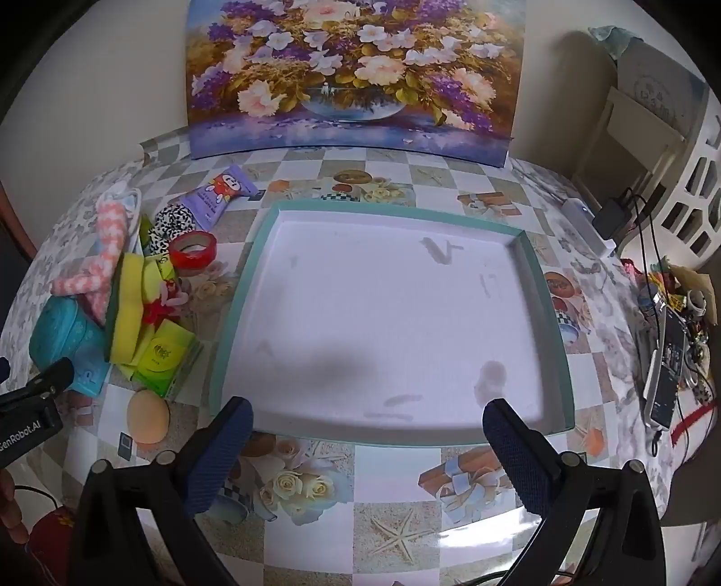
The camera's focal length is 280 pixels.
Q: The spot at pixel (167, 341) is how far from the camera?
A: 19.8 cm from the camera.
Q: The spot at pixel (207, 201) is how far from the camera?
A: 28.5 cm from the camera.
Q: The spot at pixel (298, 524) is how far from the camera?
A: 15.8 cm from the camera.
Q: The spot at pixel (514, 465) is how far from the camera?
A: 7.1 cm from the camera.
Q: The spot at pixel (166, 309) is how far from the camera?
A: 21.2 cm from the camera.
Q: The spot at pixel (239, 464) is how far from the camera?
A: 17.6 cm from the camera.
